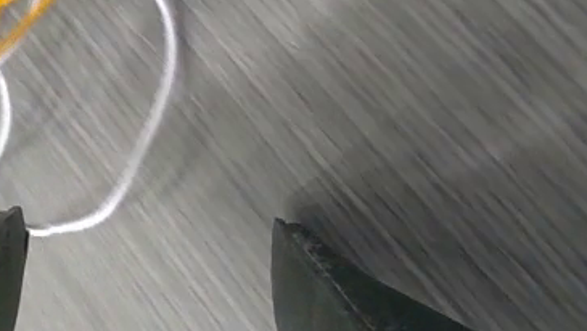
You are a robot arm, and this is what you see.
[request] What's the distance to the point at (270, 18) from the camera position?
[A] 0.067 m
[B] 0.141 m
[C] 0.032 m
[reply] [B]
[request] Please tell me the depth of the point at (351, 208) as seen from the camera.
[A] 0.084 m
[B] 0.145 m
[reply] [B]
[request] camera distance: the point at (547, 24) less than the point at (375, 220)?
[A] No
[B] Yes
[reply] [B]
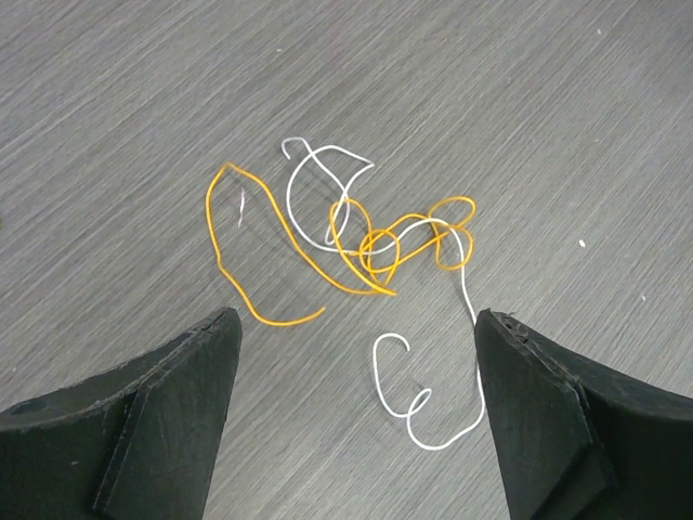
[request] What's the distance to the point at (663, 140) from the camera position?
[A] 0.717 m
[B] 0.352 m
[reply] [B]
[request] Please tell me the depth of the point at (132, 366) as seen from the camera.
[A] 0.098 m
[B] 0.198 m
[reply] [A]
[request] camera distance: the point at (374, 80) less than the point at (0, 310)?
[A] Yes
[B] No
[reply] [B]
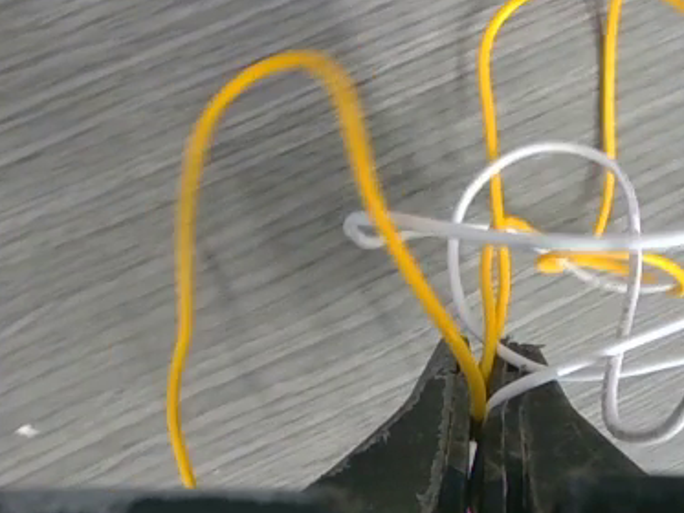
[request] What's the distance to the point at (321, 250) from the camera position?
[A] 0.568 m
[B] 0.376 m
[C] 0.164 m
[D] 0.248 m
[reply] [C]
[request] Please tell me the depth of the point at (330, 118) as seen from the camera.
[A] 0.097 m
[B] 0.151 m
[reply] [B]
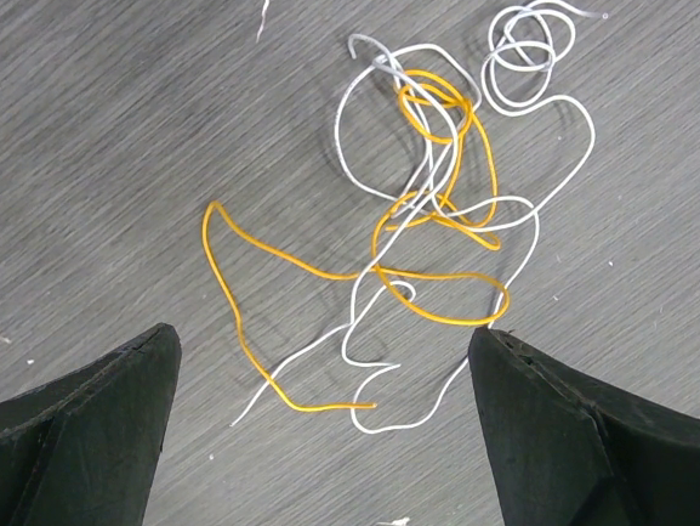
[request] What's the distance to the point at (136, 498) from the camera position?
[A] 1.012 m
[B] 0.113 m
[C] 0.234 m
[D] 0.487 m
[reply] [B]
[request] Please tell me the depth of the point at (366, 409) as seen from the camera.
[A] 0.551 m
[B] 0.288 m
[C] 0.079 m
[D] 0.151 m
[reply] [B]
